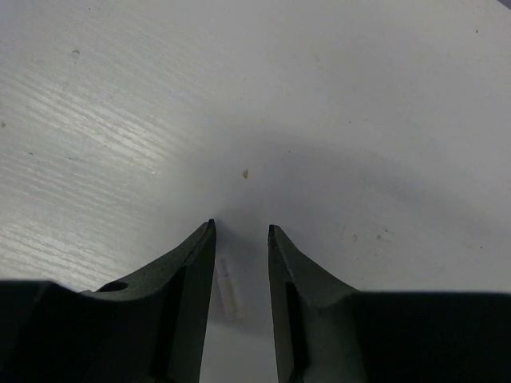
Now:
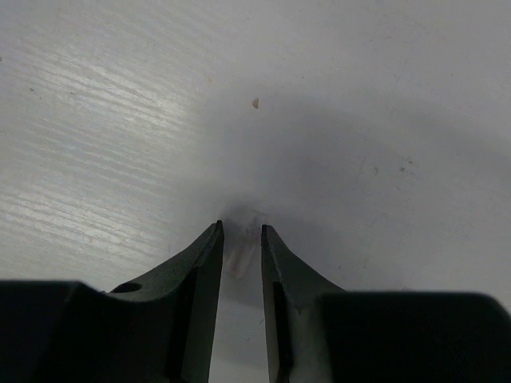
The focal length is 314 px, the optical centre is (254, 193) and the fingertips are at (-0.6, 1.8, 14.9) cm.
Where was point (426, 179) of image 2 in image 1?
[401, 246]
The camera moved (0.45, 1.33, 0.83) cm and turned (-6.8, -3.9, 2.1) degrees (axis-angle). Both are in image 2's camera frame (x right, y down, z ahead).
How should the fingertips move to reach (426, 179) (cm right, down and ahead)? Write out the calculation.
In image 1: (401, 246)
Lens distortion: small
With the camera's turn undone = (401, 246) rotated by (6.8, 3.9, -2.1) degrees = (427, 204)
Shift in y = 204 − 179 = 25 px
Pixels from centre = 204 − 193 = 11 px
Depth = (focal length × move down − pixels from centre × move ahead) / shift = (314 × 1.33 − 11 × 0.83) / 25 = (417.62 − 9.13) / 25 = 408.49 / 25 = 16.3 cm
Right of the camera = (x − centre x) × depth / focal length = (426 − 254) × 16.3 / 314 = 8.9 cm
Down from the camera = (y − centre y) × depth / focal length = (179 − 193) × 16.3 / 314 = -0.7 cm
Offset = (right, down, depth) − fingertips = (8.9, -0.7, 16.3) − (-0.6, 1.8, 14.9) = (9.5, -2.5, 1.4) cm
Would closing now pinch that exact spot? no
